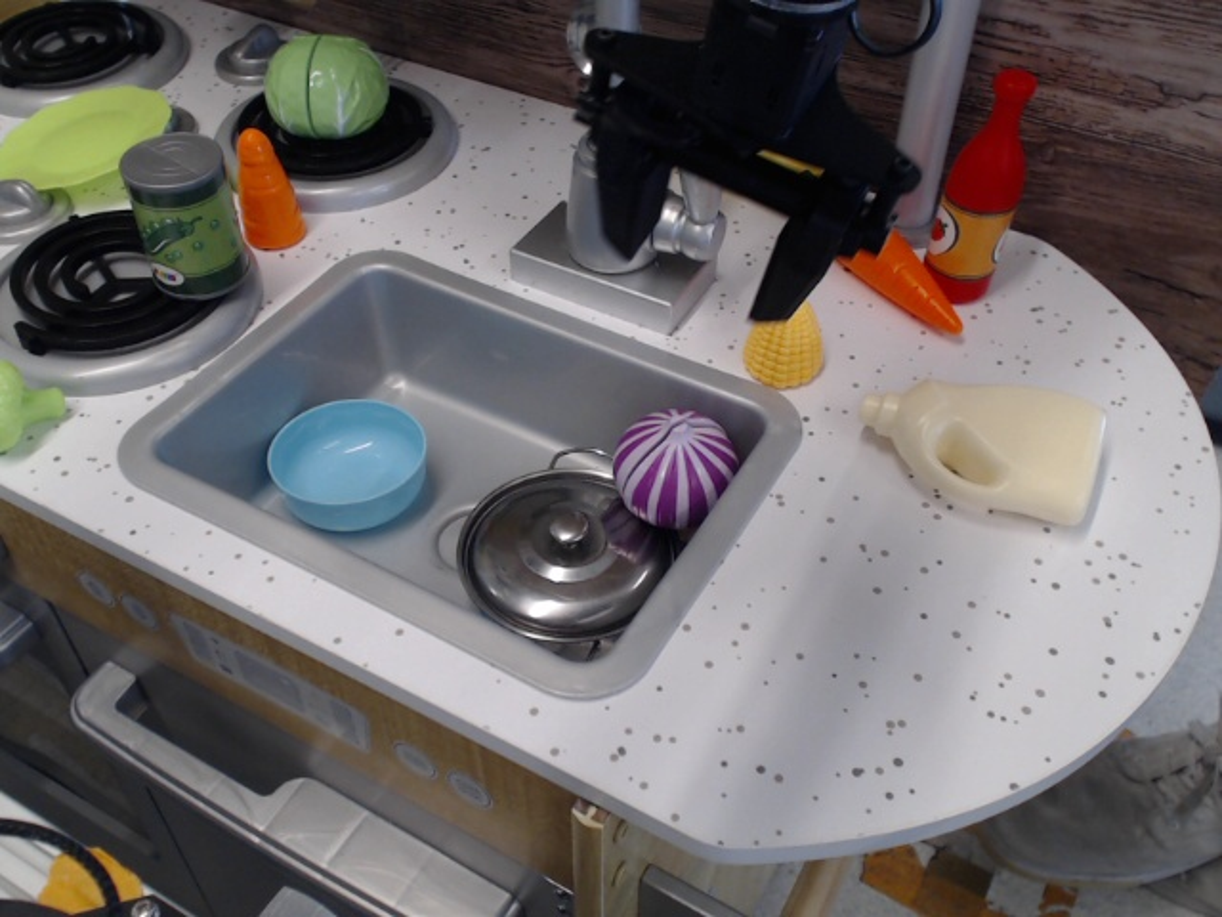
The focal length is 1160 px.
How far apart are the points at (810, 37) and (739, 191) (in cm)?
6.1
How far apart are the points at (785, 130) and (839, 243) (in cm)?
4.0
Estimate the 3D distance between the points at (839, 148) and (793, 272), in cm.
3.9
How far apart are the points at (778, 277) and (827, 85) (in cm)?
5.6
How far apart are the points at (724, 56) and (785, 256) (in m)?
0.06
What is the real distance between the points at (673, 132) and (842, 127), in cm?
4.9
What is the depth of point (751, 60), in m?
0.30
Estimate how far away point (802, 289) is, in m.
0.34
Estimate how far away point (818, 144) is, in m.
0.32
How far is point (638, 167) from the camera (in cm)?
34.2
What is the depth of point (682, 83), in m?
0.33
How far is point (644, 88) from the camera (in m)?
0.33
